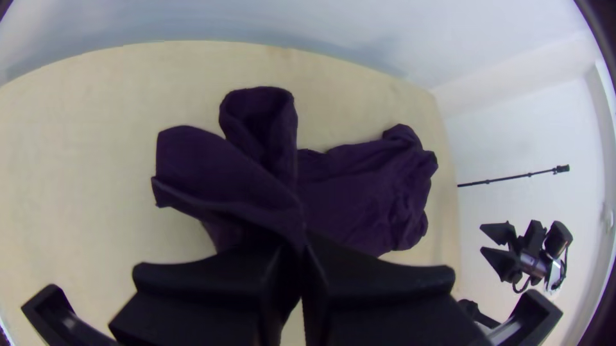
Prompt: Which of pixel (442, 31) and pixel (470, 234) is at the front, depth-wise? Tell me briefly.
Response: Checking pixel (442, 31) against pixel (470, 234), the one with less depth is pixel (442, 31).

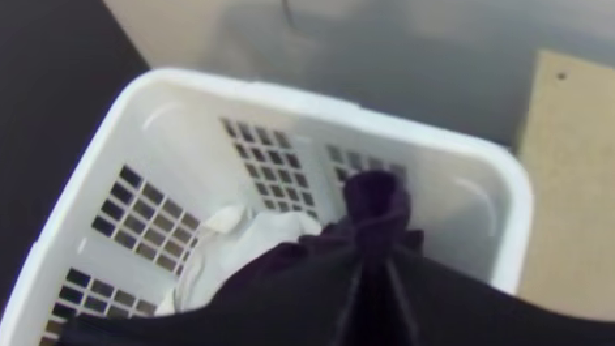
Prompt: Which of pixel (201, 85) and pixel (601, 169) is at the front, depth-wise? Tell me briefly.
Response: Checking pixel (201, 85) against pixel (601, 169), the one with less depth is pixel (601, 169).

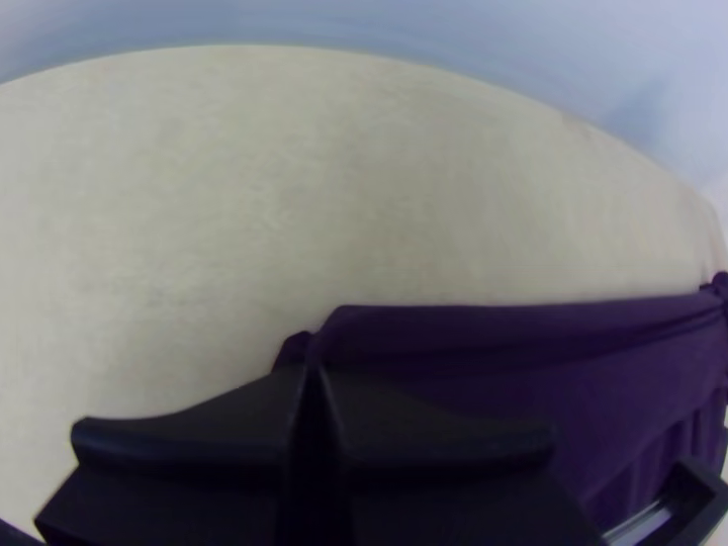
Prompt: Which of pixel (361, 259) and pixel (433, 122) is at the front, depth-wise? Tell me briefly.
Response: Checking pixel (361, 259) against pixel (433, 122), the one with less depth is pixel (361, 259).

